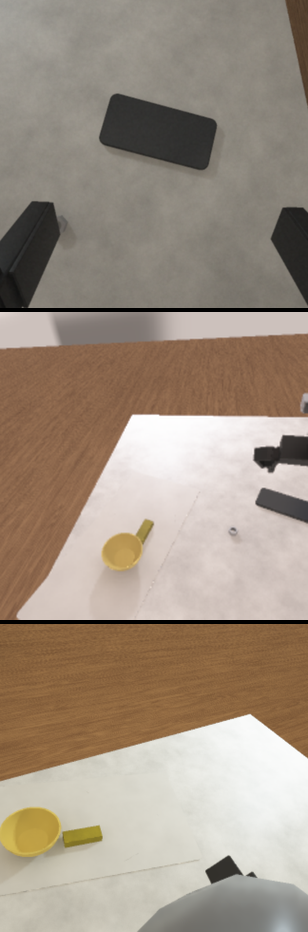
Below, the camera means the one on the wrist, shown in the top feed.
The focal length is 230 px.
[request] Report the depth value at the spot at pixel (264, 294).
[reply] 29.3 centimetres.
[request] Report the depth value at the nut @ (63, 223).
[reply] 27.5 centimetres.
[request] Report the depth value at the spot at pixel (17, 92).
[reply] 29.6 centimetres.
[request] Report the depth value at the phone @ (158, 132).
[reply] 29.6 centimetres.
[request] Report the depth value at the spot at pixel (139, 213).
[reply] 29.2 centimetres.
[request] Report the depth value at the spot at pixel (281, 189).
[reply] 30.8 centimetres.
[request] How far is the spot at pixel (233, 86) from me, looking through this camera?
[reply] 31.8 centimetres.
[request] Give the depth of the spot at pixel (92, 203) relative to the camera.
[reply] 28.9 centimetres.
